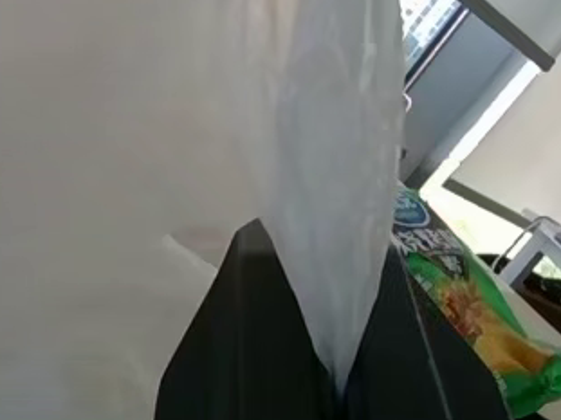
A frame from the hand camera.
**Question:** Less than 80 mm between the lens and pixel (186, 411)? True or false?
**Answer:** True

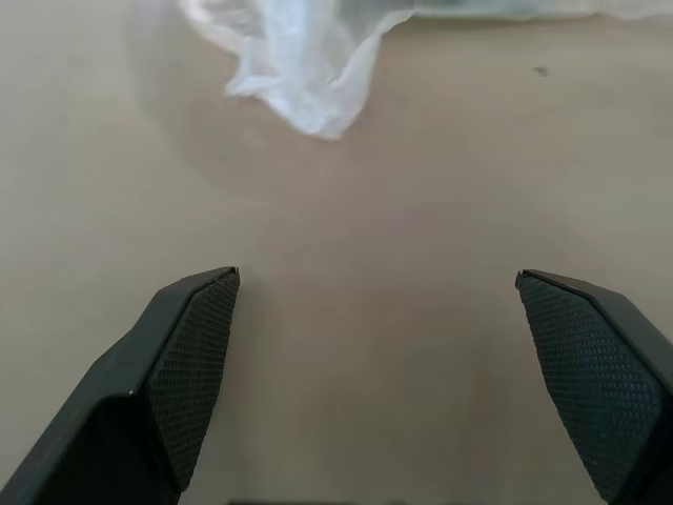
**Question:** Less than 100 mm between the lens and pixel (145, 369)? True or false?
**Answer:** True

